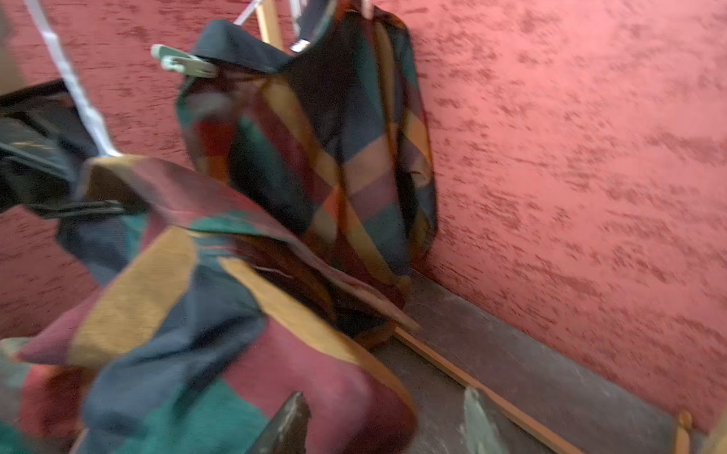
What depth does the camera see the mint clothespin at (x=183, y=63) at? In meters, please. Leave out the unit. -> 0.298
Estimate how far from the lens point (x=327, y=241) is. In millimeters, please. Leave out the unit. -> 470
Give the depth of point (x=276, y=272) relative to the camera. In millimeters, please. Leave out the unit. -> 151
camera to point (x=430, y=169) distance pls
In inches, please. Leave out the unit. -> 22.1
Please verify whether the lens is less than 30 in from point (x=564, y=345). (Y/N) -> Y
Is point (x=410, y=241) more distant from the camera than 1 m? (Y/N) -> N
